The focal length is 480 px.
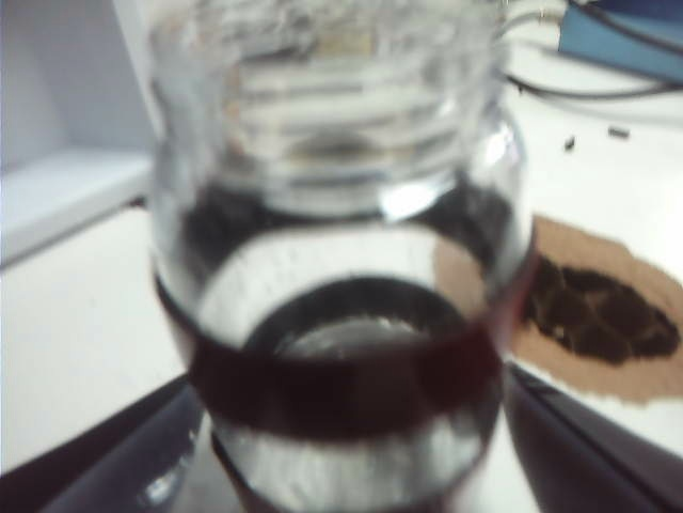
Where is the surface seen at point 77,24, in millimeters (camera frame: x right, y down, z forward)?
(-124, -106, 221)

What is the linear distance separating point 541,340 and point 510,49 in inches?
12.78

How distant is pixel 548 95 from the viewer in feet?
1.132

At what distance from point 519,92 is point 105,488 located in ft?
1.171

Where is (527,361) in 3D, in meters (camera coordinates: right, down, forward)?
(0.063, 0.037, 0.172)

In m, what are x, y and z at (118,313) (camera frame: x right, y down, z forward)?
(-0.100, 0.024, 0.210)

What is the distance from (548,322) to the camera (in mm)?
185

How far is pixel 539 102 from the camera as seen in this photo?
0.338m

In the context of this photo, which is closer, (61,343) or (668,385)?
(668,385)

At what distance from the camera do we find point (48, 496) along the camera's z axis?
61 mm

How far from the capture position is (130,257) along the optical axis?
0.775 ft

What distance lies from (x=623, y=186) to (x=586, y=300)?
0.319 feet

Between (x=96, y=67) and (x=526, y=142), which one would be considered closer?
(x=96, y=67)

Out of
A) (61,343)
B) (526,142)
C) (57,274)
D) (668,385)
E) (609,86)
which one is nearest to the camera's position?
(668,385)

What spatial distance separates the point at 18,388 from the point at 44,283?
59 millimetres

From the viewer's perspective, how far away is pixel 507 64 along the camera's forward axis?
1.292ft

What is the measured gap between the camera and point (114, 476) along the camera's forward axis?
0.240 feet

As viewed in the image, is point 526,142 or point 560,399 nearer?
point 560,399

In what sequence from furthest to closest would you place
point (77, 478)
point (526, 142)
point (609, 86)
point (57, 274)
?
point (609, 86) > point (526, 142) > point (57, 274) > point (77, 478)

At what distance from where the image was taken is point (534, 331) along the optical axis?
0.182 m

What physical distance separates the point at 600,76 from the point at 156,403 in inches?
15.67

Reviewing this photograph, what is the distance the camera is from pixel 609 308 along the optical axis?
189 millimetres

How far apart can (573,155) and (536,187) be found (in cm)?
4.8
